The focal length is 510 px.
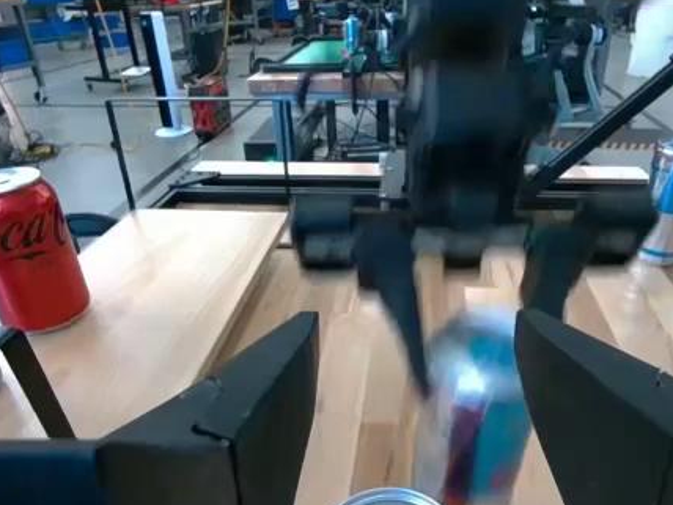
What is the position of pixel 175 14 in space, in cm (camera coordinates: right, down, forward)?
(-147.6, -219.0, 477.5)

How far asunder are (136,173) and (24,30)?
7.598 feet

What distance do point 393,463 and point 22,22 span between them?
538.0 centimetres

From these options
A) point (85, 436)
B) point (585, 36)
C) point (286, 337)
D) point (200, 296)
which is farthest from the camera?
point (585, 36)

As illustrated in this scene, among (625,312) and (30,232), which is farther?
(625,312)

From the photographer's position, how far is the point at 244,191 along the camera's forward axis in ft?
2.510

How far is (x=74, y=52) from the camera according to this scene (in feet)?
17.303

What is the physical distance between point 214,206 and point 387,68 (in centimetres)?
117.7

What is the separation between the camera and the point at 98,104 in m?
4.652

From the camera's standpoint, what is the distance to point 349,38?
186.6cm

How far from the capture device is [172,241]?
565mm

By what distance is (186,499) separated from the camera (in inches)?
1.92

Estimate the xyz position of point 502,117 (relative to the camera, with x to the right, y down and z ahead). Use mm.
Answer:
(74, -60, 219)

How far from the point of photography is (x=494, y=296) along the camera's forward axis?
513 mm

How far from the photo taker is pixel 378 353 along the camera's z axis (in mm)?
450

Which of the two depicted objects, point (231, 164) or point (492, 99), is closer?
point (492, 99)

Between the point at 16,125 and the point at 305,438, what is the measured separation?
4.584 meters

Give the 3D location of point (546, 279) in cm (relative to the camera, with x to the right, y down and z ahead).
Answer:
(9.7, 1.2, 22.9)

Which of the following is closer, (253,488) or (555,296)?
(253,488)

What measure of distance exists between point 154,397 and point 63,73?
5.798m

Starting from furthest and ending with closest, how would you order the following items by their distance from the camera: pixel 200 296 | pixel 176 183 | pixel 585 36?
pixel 585 36 > pixel 176 183 > pixel 200 296

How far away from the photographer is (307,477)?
0.344m

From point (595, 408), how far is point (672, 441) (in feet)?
0.054
